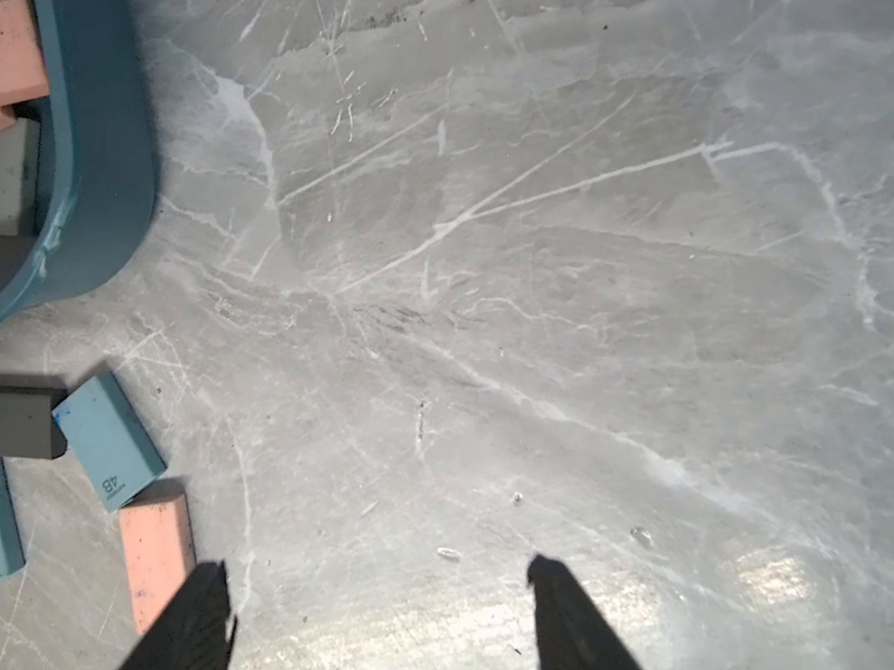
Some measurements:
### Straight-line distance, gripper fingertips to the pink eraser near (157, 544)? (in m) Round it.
0.17 m.

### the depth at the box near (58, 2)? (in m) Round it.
0.18 m.

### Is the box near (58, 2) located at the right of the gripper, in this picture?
No.

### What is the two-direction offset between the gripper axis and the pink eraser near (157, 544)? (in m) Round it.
Left: 0.09 m, down: 0.11 m.

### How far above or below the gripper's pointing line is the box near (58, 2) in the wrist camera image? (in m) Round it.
Up: 0.07 m.

